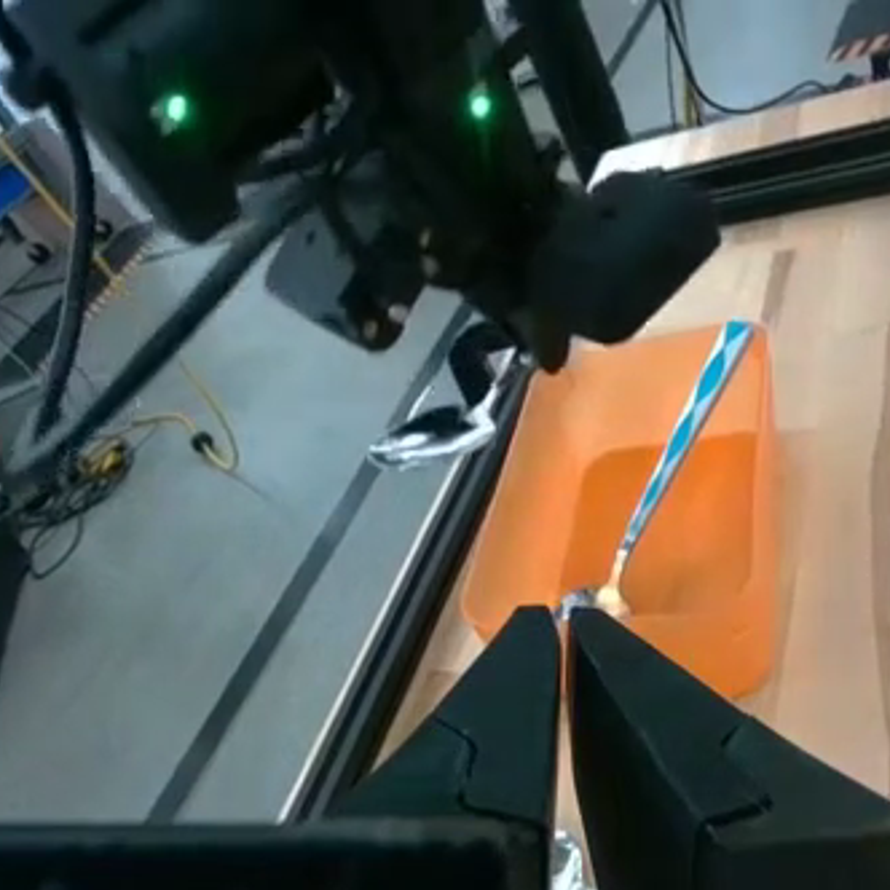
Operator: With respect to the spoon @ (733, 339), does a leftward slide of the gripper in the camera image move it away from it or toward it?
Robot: Away from it
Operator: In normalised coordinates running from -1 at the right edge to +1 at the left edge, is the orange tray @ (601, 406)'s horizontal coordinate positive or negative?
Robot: Negative
